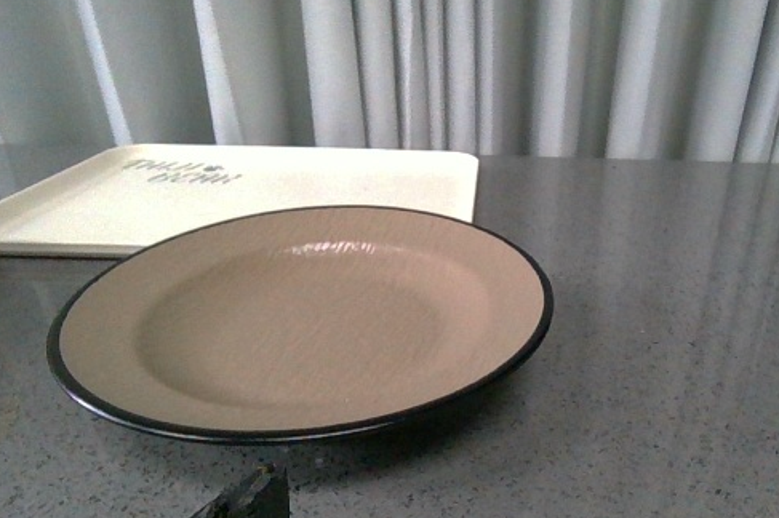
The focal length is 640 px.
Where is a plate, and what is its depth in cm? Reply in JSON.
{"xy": [315, 323], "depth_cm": 33.6}
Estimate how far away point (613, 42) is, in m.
0.691
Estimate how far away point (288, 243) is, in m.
0.376
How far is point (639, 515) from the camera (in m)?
0.248
